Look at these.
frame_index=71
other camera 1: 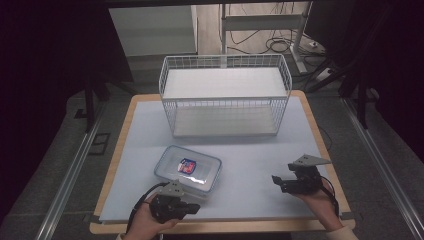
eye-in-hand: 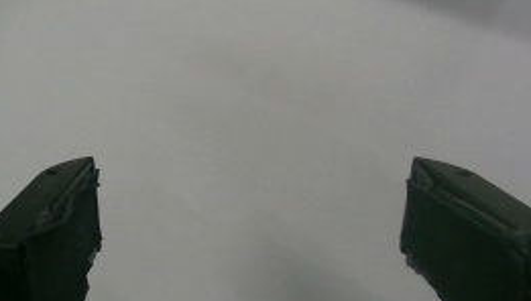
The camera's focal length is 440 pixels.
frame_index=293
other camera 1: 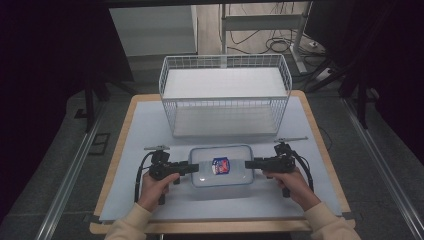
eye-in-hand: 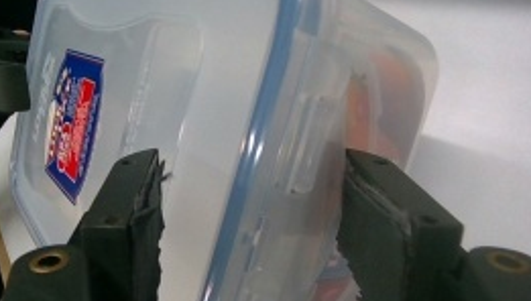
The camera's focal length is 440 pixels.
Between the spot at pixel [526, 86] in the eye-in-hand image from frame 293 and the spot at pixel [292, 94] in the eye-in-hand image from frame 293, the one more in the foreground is the spot at pixel [292, 94] in the eye-in-hand image from frame 293.
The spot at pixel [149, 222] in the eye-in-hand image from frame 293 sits 3.0 inches from the camera.
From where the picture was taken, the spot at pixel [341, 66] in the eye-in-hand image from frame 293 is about 3.7 inches away.
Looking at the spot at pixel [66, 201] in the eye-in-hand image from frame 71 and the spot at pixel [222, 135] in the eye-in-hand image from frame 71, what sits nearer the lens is the spot at pixel [66, 201] in the eye-in-hand image from frame 71.
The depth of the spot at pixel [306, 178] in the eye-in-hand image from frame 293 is 3.7 inches.
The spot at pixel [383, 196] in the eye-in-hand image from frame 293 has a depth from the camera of 3.3 inches.
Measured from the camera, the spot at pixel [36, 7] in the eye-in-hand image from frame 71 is 8.2 inches away.
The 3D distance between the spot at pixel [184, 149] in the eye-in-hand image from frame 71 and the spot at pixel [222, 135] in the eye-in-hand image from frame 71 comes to 0.6 inches.
